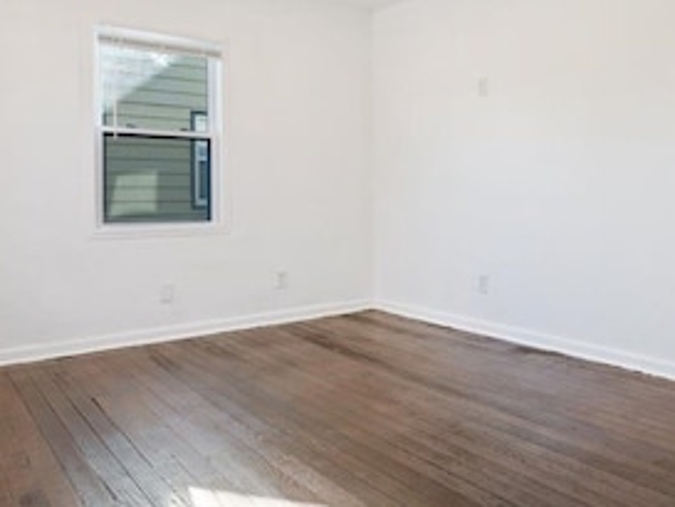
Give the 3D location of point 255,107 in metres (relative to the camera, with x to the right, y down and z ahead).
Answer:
(-0.58, -1.13, 5.09)

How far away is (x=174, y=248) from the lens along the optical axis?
486cm

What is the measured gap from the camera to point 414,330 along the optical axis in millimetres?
4860

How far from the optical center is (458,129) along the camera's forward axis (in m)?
4.78

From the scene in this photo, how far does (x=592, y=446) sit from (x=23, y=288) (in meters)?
3.42

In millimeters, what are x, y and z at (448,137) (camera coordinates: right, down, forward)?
(869, -892, 4882)

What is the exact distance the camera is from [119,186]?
471 centimetres

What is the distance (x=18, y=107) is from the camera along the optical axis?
13.9 ft

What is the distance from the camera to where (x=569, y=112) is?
3.87m

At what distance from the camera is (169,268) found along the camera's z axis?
4.84 metres

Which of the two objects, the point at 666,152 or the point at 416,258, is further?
the point at 416,258

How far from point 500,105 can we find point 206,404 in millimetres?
2671

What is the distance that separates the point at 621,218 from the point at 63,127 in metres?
3.48

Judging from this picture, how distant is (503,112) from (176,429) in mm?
2835

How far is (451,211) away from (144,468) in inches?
118

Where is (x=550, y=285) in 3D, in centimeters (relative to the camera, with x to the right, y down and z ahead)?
(139, 20, 412)

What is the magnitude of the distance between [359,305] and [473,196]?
155cm

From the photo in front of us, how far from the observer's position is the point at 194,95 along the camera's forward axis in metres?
4.94

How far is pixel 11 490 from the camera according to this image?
252 cm

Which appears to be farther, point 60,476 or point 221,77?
point 221,77

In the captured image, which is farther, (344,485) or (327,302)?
(327,302)

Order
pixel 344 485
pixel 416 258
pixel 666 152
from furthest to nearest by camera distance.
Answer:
pixel 416 258
pixel 666 152
pixel 344 485

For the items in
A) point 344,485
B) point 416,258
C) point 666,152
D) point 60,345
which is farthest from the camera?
point 416,258
